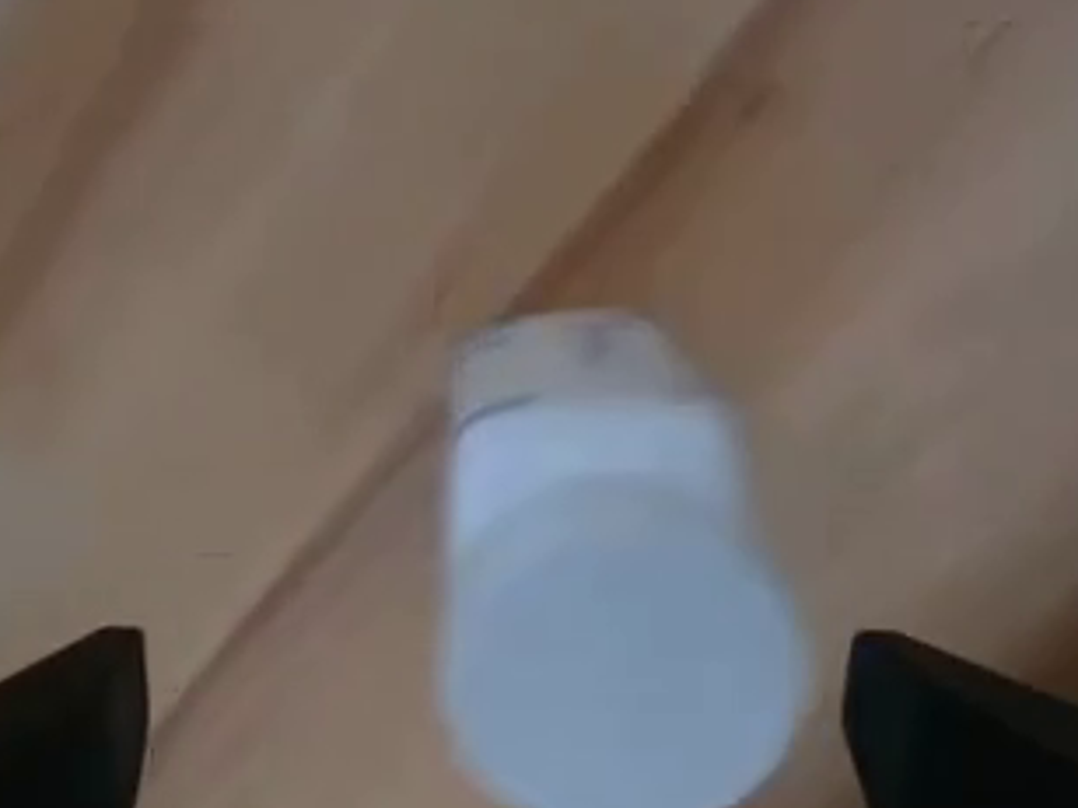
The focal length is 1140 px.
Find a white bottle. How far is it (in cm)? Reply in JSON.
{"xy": [624, 638], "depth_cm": 12.0}
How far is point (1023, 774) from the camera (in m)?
0.082
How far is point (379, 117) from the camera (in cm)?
18.1
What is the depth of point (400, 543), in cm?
20.7
